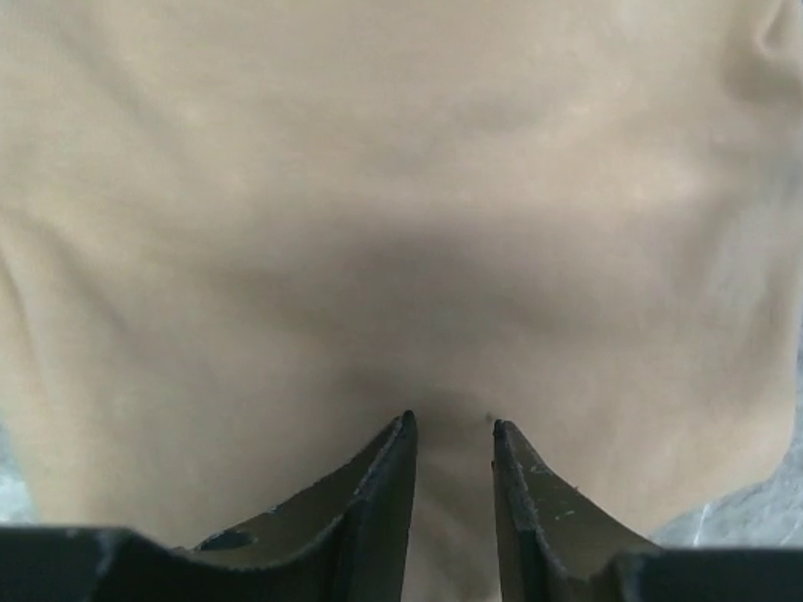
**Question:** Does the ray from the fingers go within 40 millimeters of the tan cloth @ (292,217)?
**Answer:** Nope.

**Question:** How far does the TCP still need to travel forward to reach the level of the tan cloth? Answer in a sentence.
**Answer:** Along where the gripper points, the separation between its tips and the tan cloth is 22 millimeters.

